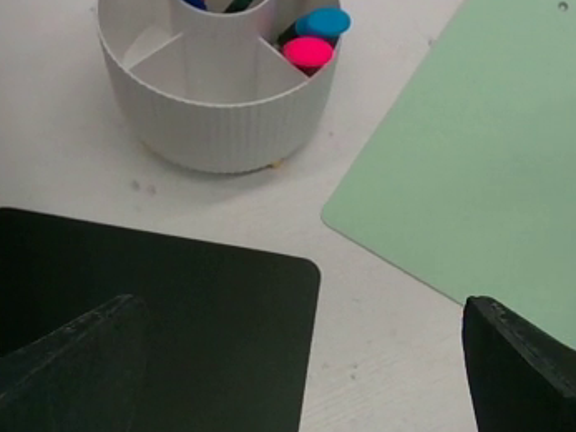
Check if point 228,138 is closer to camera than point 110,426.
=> No.
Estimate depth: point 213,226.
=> 42.9 centimetres.
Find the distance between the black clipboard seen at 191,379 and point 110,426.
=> 26.0 centimetres.
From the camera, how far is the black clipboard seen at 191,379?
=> 38.0 centimetres.
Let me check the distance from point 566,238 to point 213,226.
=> 24.4 centimetres.
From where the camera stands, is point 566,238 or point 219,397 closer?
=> Point 219,397.
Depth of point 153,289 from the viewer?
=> 40.4 centimetres.
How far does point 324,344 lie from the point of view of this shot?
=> 39.6 centimetres.
